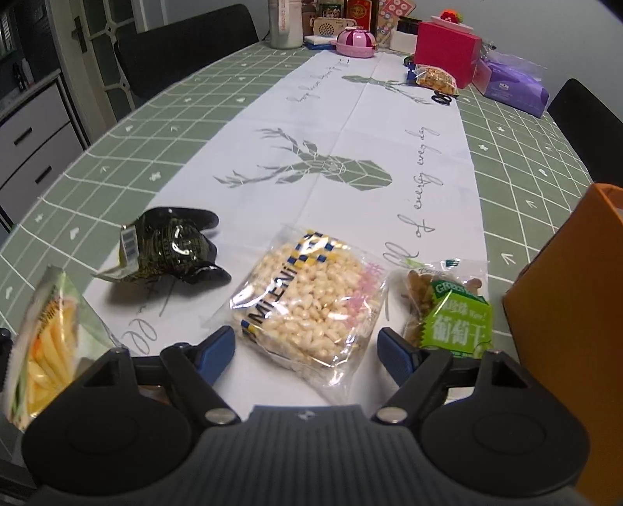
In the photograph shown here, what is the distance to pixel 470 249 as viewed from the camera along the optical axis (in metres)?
0.211

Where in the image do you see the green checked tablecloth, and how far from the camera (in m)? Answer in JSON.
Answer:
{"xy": [156, 164], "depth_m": 0.282}

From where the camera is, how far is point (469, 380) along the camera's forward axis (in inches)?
3.04

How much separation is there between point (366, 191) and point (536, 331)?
0.179m

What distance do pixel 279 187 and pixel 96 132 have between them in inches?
74.47

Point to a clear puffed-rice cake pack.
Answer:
(308,300)

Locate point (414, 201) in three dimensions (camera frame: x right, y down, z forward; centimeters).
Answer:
(9.4, -5.4, 24.2)

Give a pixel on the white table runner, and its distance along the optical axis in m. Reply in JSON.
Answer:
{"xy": [351, 129], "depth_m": 0.313}

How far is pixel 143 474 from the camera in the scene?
1.37 inches

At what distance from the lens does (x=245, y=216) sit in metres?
0.231

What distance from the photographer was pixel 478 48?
399 millimetres

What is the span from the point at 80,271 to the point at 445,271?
0.970ft

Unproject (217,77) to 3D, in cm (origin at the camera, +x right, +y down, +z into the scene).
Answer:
(-17.0, -35.2, 45.4)

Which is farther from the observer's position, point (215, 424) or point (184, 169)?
point (184, 169)

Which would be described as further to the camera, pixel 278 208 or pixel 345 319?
pixel 278 208

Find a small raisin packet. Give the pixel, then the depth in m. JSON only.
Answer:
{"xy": [452, 308], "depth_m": 0.148}

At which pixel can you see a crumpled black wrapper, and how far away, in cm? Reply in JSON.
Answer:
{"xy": [168, 249], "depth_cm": 18.0}

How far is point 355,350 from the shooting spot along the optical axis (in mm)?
151

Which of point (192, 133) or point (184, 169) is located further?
point (192, 133)

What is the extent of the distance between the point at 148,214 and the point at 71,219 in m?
0.140

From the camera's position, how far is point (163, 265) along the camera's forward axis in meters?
0.178

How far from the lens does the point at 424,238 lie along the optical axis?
0.217 metres
